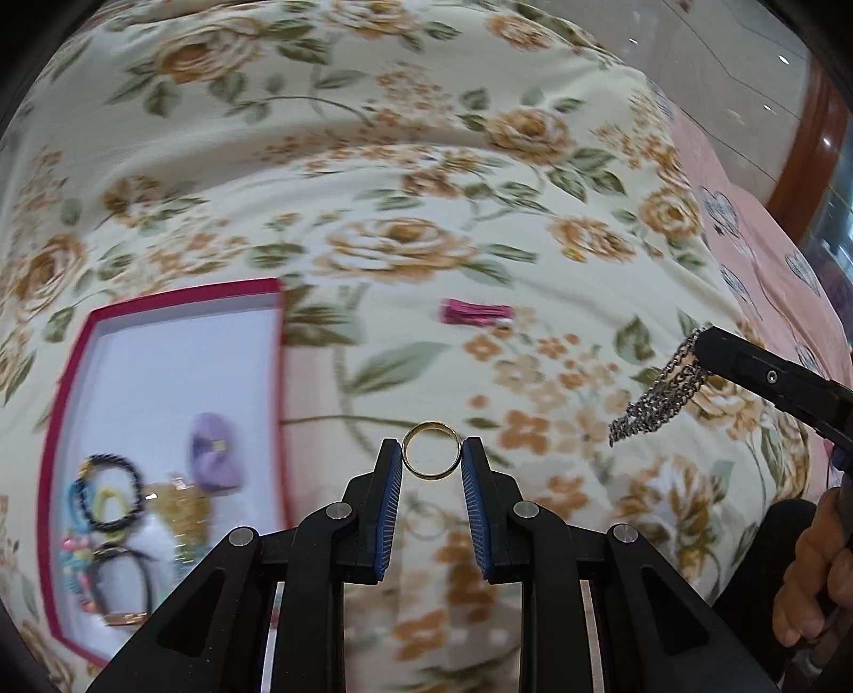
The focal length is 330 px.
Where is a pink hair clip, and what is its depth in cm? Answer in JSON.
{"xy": [475, 312], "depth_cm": 26.4}
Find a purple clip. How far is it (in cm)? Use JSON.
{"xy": [214, 453], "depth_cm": 15.6}
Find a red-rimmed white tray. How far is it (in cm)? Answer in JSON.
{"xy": [276, 341], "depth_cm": 20.2}
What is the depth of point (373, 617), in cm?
12.9
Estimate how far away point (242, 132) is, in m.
0.31
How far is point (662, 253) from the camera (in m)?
0.44
